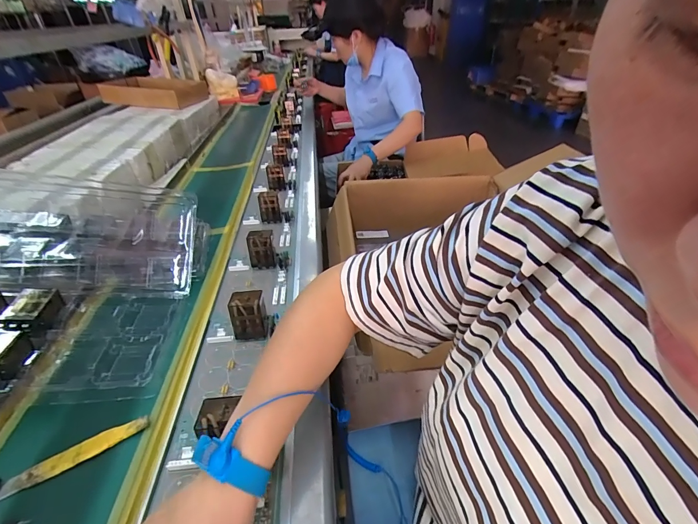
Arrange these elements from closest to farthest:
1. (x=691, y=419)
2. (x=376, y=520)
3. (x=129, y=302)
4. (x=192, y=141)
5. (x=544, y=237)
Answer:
(x=691, y=419) < (x=544, y=237) < (x=376, y=520) < (x=129, y=302) < (x=192, y=141)

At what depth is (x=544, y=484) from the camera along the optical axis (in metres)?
0.194

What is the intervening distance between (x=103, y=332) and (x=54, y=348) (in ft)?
0.178

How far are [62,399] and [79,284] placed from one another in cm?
21.5

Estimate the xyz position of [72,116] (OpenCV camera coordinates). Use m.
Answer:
(-1.352, -0.712, 1.679)

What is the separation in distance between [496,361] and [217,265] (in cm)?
49.9

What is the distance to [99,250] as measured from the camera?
52.8 centimetres

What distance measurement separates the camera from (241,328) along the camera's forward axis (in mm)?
476

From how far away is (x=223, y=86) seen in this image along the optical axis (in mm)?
1647

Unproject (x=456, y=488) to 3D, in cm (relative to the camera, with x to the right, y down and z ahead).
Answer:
(7.6, 16.0, 24.4)

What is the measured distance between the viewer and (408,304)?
312 mm

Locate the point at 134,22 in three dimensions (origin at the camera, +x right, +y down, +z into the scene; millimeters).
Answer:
(-773, -864, 1236)

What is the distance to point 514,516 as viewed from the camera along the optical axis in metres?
0.199

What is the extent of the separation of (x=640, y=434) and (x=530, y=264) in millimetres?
103

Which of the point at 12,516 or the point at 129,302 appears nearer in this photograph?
the point at 12,516

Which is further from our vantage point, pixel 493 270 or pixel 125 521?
pixel 125 521

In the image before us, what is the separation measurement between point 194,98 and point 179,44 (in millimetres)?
217

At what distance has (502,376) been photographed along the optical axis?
23.3cm

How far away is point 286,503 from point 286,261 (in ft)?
1.257

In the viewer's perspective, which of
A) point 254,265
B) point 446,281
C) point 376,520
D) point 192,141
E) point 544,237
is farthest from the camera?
point 192,141

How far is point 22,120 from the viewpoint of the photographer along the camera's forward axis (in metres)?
1.957

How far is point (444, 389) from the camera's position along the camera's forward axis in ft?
0.969

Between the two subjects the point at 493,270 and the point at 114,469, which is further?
the point at 114,469
